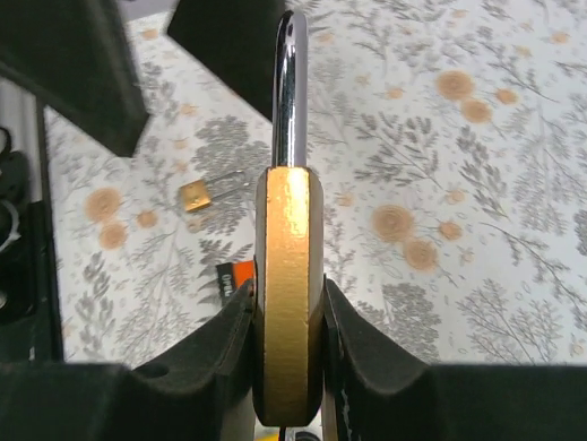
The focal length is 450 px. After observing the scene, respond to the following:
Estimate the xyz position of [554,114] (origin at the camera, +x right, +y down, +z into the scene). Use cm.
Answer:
(27.4, -11.1, 46.4)

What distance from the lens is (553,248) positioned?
40.7 centimetres

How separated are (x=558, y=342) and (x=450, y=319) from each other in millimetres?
90

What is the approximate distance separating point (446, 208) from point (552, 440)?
1.392 feet

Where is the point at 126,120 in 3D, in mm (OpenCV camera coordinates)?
(-37, -22, 100)

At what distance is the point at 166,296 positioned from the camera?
425mm

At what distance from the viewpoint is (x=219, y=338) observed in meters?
0.093

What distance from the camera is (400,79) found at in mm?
501

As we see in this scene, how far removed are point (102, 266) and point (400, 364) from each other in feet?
1.391

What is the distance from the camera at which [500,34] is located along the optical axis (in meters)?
0.513

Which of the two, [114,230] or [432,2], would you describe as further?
[432,2]

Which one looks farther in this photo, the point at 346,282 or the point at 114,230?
the point at 114,230

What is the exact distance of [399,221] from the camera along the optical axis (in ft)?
1.420

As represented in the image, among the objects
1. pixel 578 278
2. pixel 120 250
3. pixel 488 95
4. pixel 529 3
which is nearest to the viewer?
pixel 578 278

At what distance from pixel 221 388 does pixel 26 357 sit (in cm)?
43.2

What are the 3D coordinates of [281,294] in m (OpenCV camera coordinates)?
(-0.003, 0.015, 0.091)

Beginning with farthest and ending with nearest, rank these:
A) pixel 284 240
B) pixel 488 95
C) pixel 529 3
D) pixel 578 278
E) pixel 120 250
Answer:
pixel 529 3 > pixel 488 95 > pixel 120 250 > pixel 578 278 > pixel 284 240

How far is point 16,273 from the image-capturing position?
446 mm

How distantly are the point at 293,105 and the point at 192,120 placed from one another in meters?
0.426

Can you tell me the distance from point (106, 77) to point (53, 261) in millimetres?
416

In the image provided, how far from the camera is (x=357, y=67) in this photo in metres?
0.514

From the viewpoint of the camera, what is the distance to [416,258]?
1.366ft
